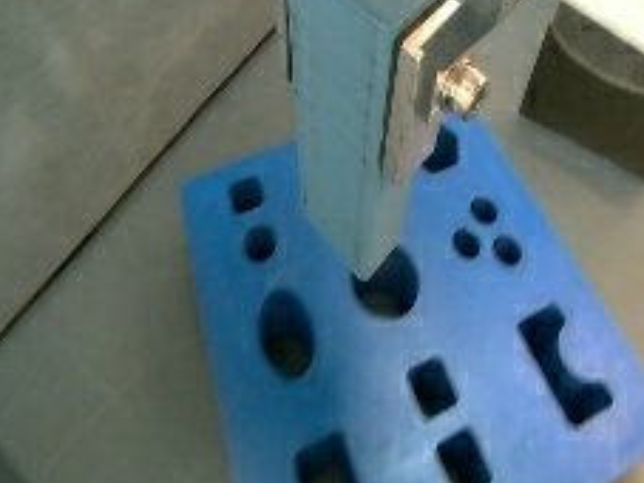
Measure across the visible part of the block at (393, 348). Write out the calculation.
Real size: about 23.5 cm
Edges: (214, 383), (604, 309)
Size in pixels = sqrt((604 - 214)^2 + (383 - 309)^2) = 397 px
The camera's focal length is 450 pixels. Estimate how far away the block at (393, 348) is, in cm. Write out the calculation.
Depth = focal length * real size / size in pixels = 450 * 23.5 / 397 = 26.6 cm
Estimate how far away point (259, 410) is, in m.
0.239
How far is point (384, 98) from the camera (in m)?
0.120
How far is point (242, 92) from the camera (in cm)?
43.6
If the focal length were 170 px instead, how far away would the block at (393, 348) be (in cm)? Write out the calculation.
Depth = focal length * real size / size in pixels = 170 * 23.5 / 397 = 10.1 cm
